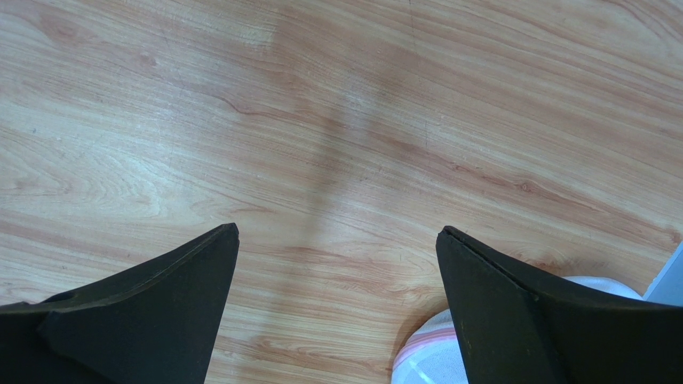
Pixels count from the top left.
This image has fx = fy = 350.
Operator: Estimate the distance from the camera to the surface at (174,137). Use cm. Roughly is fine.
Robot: 22
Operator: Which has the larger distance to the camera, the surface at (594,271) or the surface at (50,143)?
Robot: surface at (594,271)
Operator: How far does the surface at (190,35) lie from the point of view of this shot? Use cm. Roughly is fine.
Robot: 20
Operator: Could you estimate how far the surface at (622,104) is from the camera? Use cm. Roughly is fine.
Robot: 23
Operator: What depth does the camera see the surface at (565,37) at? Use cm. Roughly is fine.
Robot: 22
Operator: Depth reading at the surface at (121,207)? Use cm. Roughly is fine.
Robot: 23
